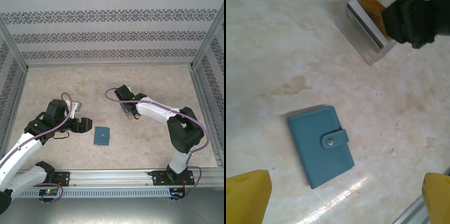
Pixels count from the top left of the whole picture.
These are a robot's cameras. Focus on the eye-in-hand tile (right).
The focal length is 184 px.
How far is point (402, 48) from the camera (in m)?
0.429
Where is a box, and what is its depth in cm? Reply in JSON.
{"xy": [365, 39], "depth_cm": 31.3}
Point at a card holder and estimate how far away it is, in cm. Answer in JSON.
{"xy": [320, 146], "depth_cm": 26.6}
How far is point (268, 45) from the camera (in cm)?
27.8
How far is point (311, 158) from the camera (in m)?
0.256
